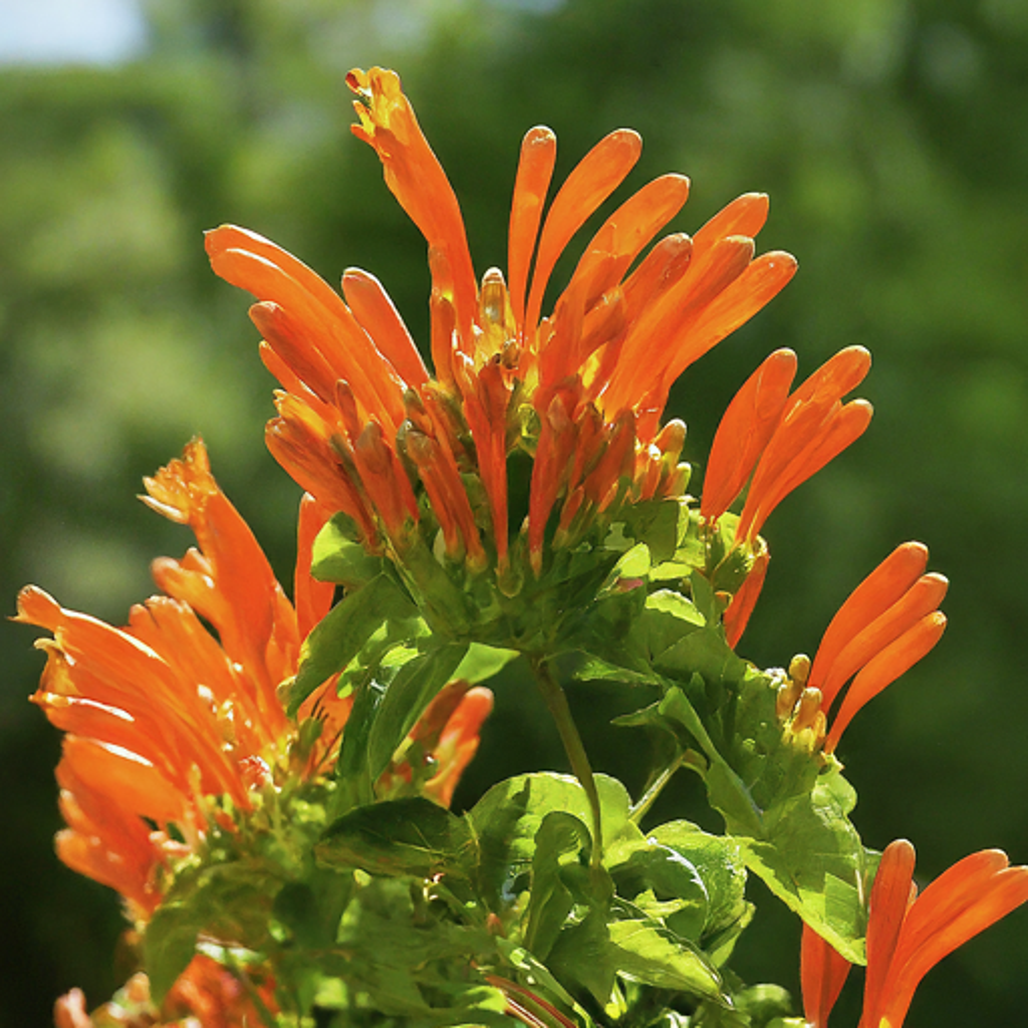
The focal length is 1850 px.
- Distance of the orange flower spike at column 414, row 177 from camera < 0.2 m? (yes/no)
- no
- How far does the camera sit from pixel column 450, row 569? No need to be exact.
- 0.34 m
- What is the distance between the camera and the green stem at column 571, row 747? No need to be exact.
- 0.34 m
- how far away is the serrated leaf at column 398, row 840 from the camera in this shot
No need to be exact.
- 0.34 m
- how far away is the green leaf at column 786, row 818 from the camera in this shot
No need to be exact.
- 0.34 m
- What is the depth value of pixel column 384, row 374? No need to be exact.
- 0.36 m
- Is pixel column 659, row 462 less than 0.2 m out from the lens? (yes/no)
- no
